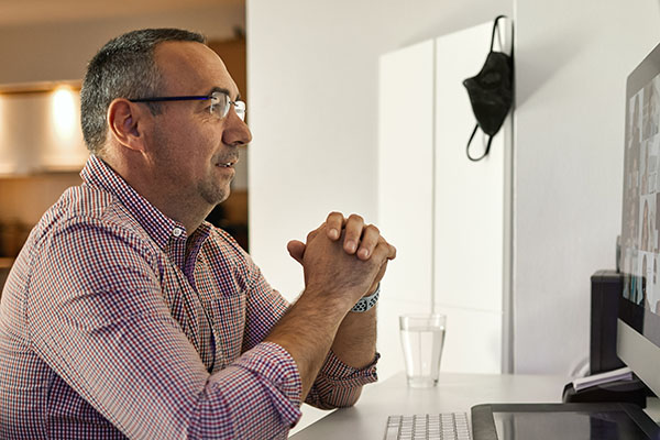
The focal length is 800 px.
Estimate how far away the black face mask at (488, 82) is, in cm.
201.0
